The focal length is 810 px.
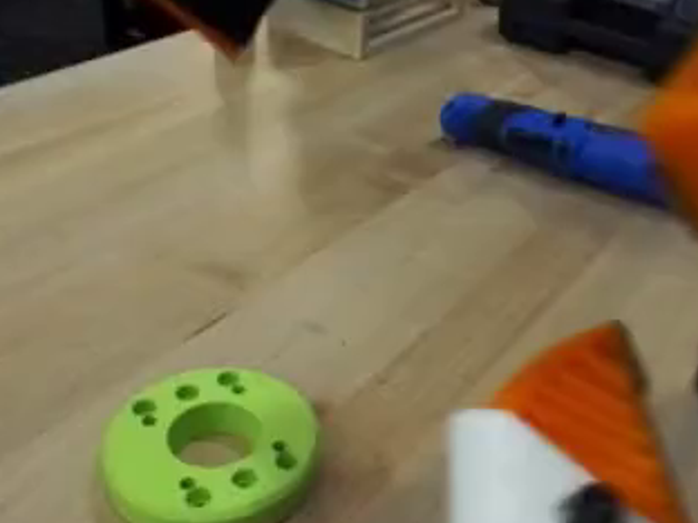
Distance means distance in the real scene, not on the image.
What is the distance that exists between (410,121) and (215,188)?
186mm

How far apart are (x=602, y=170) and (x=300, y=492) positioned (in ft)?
1.142

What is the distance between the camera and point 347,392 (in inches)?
16.13

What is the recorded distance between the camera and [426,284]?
0.489m

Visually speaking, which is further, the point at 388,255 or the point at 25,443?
the point at 388,255

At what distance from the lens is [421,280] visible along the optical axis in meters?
0.491

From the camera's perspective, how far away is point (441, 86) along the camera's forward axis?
2.427 ft

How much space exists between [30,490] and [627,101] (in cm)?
60.1

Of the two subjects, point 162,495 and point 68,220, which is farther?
point 68,220

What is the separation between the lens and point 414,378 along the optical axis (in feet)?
1.375

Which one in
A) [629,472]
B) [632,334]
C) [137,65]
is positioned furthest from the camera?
[137,65]

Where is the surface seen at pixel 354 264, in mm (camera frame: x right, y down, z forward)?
(5, 2, 502)

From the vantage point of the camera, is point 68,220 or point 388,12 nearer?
point 68,220

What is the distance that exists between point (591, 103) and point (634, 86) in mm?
74

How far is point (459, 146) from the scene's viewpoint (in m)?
0.641

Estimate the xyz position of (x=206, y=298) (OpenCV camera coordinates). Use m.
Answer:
(-0.077, 0.021, 0.468)

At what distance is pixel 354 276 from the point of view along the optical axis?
0.493m

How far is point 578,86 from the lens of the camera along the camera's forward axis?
0.763 m

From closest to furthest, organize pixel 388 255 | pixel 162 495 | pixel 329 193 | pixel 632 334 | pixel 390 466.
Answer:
pixel 162 495 → pixel 390 466 → pixel 632 334 → pixel 388 255 → pixel 329 193

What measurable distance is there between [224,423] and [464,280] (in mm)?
182

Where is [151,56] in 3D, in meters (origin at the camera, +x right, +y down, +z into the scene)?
(-0.165, -0.174, 0.746)

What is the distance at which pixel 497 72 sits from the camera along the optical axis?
0.774m

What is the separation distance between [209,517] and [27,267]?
0.226 m
